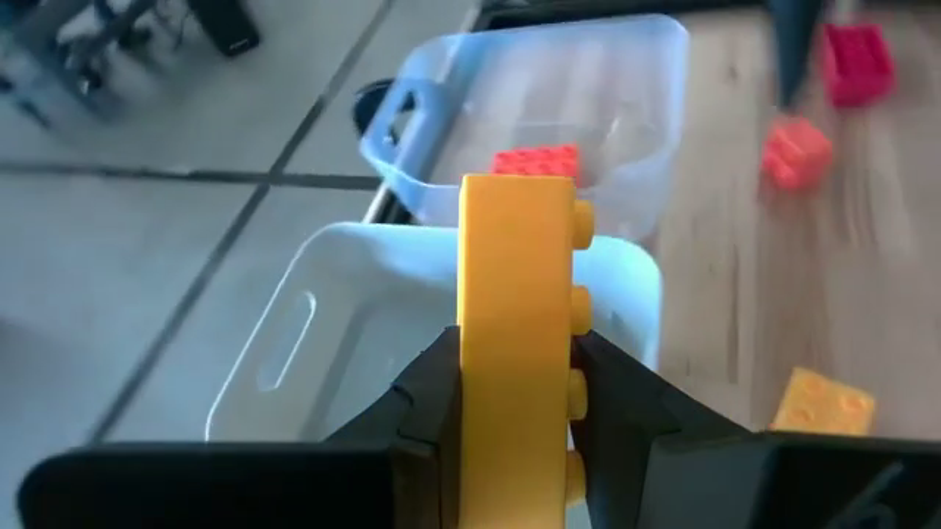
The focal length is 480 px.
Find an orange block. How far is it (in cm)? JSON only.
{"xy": [799, 147], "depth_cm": 28.3}
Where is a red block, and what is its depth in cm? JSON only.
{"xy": [857, 59], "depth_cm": 32.4}
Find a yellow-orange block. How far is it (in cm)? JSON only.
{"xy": [825, 406], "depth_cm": 21.1}
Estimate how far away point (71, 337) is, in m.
1.695
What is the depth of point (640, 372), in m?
0.082
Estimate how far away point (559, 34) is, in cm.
35.0
